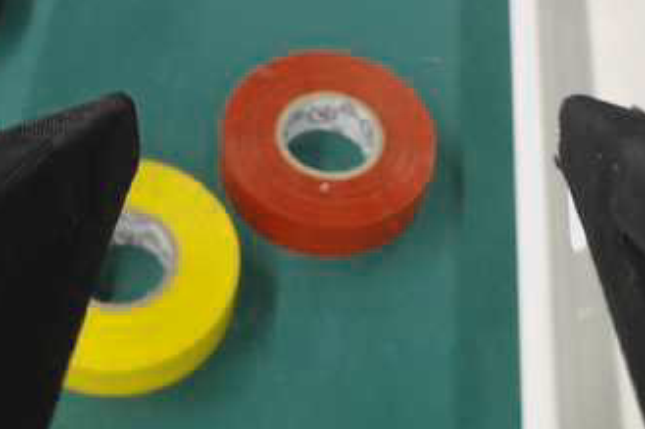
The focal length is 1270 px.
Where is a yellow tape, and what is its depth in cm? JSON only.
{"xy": [136, 349], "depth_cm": 36.5}
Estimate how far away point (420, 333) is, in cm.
40.0
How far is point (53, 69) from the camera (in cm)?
44.3
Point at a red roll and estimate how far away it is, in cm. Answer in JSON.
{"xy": [314, 212], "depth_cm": 40.3}
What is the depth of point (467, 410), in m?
0.387
